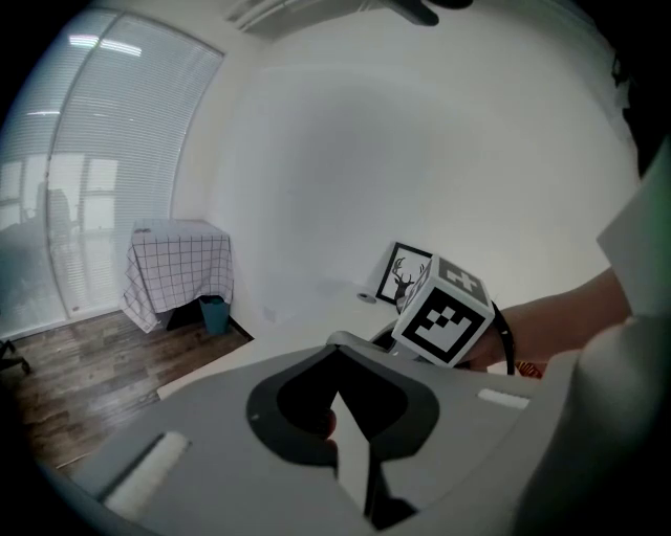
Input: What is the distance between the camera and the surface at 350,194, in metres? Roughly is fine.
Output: about 0.60 metres
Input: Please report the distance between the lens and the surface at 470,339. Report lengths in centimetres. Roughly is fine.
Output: about 10 centimetres
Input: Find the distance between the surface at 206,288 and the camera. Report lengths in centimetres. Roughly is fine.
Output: about 102 centimetres
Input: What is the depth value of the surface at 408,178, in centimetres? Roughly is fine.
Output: about 50 centimetres
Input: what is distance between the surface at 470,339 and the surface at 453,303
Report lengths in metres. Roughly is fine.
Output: about 0.04 metres
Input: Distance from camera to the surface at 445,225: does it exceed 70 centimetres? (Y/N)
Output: N
